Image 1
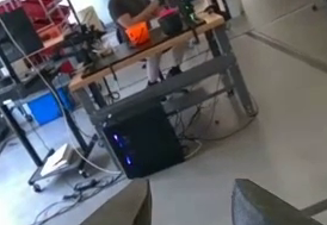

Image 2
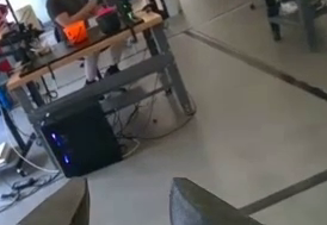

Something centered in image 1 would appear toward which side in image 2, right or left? left
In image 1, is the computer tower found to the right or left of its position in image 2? right
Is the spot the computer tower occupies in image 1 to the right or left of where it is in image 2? right
